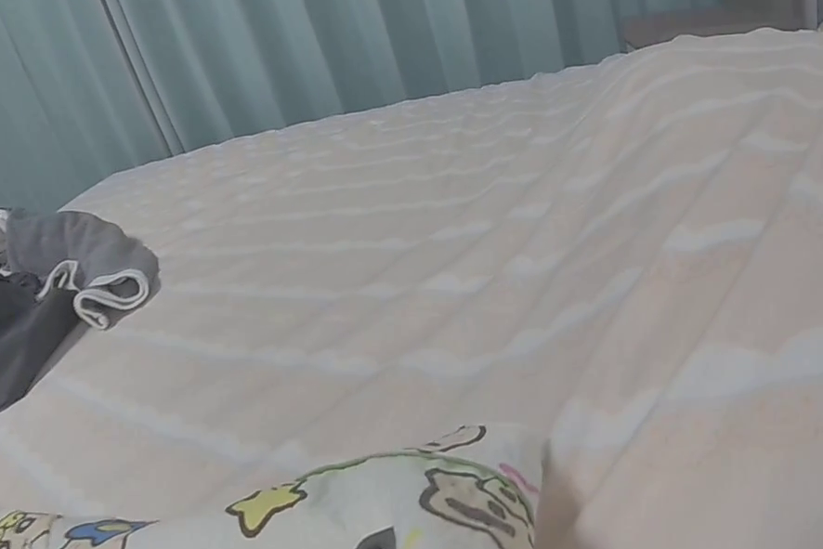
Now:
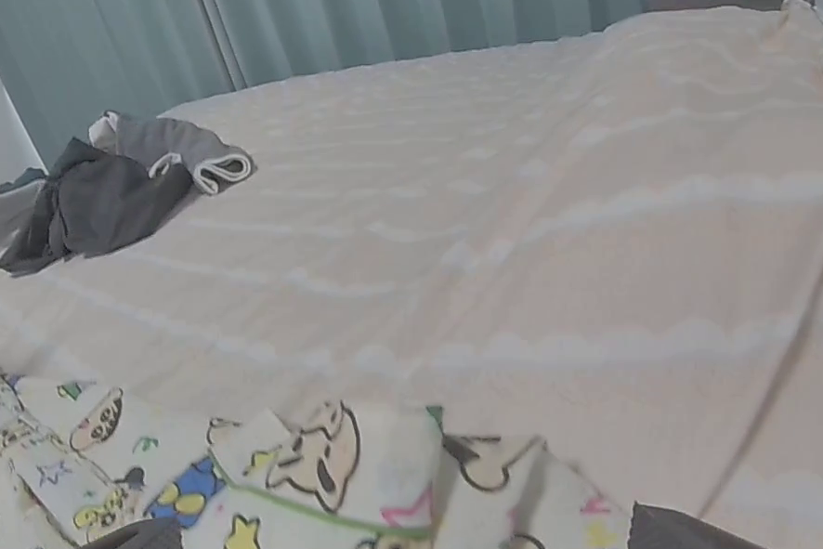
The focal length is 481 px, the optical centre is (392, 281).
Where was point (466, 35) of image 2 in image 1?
[421, 78]
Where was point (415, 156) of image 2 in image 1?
[359, 279]
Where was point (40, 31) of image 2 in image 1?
out of view
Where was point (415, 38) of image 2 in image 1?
[364, 83]
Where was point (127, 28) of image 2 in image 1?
[54, 91]
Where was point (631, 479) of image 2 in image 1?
out of view
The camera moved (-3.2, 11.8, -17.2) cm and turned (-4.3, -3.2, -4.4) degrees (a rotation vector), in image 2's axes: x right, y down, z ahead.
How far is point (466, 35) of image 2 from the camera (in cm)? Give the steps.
Same point in image 1: (421, 78)
Lens distortion: too large to triangulate
Estimated depth: about 134.0 cm
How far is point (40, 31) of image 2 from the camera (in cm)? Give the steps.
Same point in image 1: out of view, so can't triangulate
Estimated depth: about 177.8 cm
